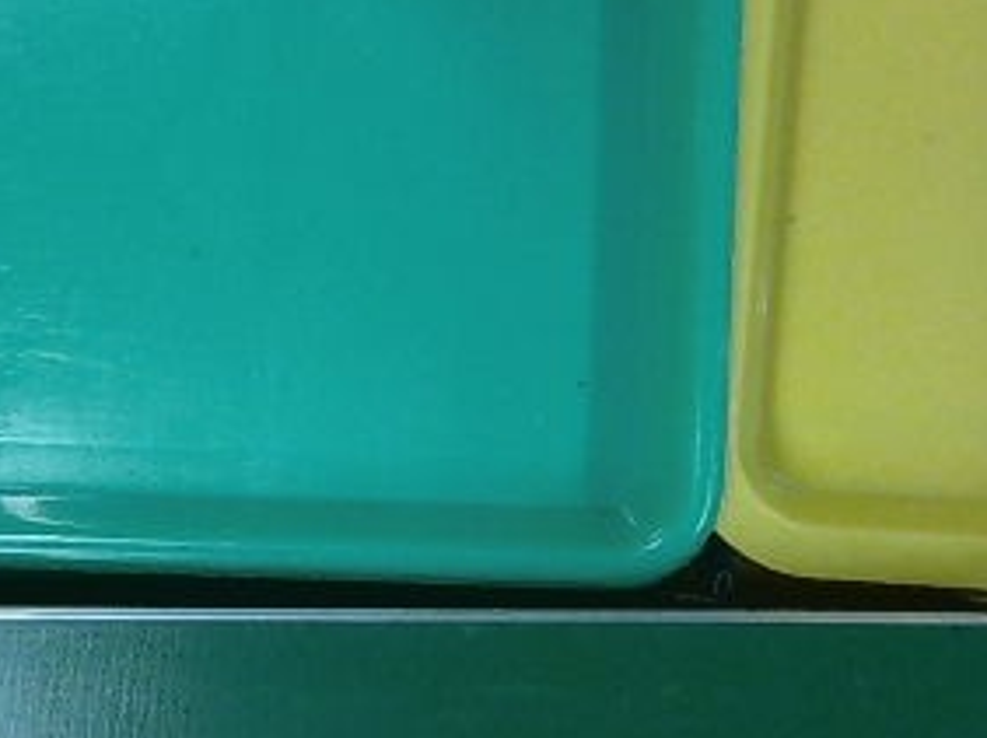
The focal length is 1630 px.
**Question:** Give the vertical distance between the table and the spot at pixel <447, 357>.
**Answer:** 0.0 inches.

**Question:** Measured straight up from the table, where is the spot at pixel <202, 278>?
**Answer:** 0.0 inches.

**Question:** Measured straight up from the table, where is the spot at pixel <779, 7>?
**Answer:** 0.7 inches.

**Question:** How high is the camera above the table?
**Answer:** 18.3 inches.

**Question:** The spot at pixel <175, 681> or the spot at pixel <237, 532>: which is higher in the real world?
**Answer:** The spot at pixel <175, 681>.

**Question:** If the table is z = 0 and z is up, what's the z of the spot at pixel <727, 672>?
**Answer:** 2.6 inches.

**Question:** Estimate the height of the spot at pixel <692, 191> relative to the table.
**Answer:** 1.0 inches.

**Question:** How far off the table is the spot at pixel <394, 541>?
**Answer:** 0.9 inches.

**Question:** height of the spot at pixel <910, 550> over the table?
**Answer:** 1.0 inches.

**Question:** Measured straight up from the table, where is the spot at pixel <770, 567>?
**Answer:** 0.9 inches.

